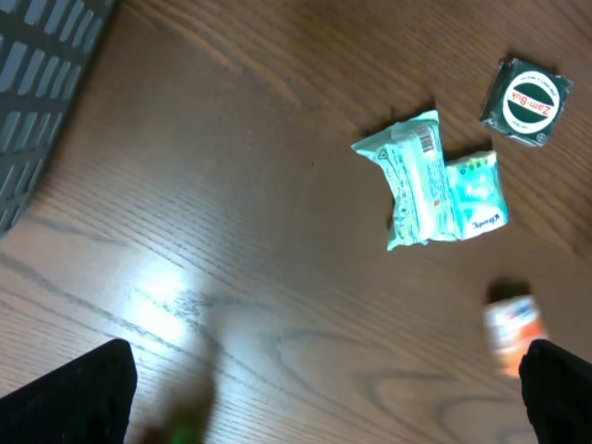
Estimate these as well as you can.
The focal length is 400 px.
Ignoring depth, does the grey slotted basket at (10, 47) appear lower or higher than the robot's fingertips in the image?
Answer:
Higher.
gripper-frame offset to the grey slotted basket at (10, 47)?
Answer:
0.158 m left, 0.064 m up, 0.147 m forward.
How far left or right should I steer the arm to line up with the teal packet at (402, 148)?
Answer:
0.067 m right.
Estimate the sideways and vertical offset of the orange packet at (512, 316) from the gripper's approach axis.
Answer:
0.198 m right, 0.200 m down.
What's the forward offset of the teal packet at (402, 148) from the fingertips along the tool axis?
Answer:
~0.268 m.
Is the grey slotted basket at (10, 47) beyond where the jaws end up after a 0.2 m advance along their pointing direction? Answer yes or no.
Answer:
No.
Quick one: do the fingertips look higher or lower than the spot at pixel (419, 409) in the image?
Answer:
Higher.
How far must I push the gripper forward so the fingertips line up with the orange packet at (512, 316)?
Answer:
~0.263 m.
